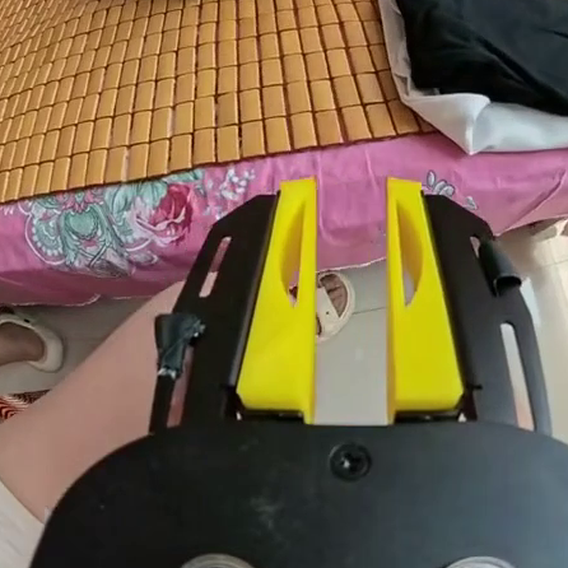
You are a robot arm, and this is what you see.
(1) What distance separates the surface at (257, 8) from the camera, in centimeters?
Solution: Along the camera's viewing axis, the surface at (257, 8) is 33.5 cm out.
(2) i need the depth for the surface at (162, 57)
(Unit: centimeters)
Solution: The camera sees the surface at (162, 57) at a depth of 34.3 cm.
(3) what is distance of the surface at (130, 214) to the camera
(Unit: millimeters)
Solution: In this image, the depth of the surface at (130, 214) is roughly 342 mm.
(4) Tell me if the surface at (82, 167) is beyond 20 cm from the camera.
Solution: yes
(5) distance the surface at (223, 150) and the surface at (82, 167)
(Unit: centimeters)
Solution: Taking depth into account, the surface at (223, 150) and the surface at (82, 167) are 16.1 cm apart.
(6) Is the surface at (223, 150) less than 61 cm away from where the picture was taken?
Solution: yes
